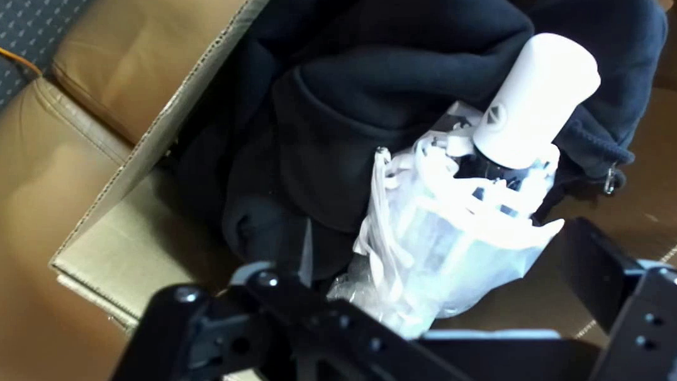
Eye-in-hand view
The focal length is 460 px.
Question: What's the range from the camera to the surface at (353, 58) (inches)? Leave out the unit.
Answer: 10.3

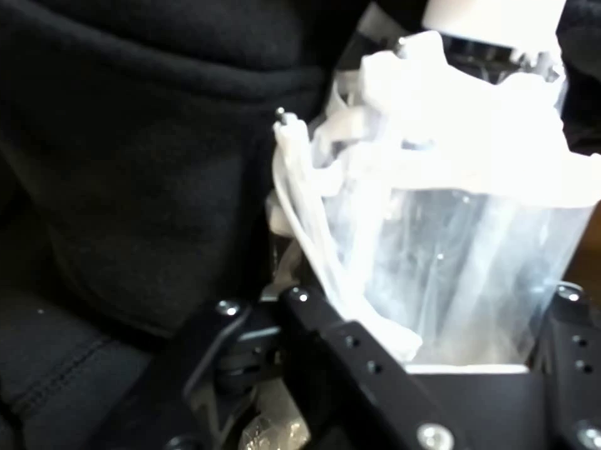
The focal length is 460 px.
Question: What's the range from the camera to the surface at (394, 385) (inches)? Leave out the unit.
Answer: 3.2

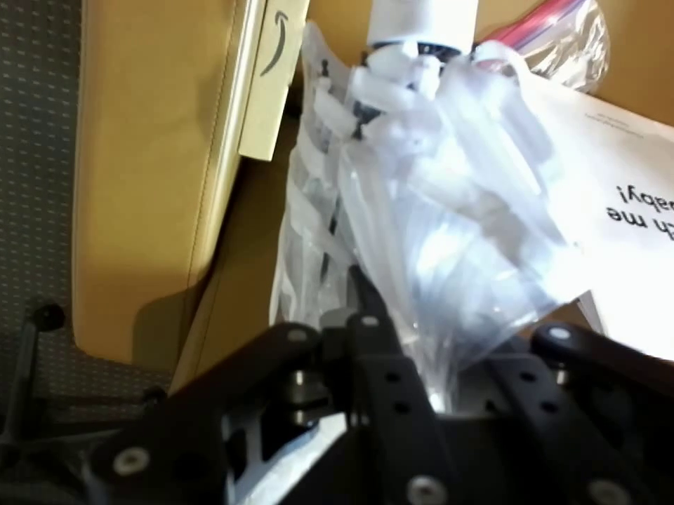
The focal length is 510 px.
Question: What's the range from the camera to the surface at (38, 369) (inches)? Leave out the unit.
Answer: 50.6

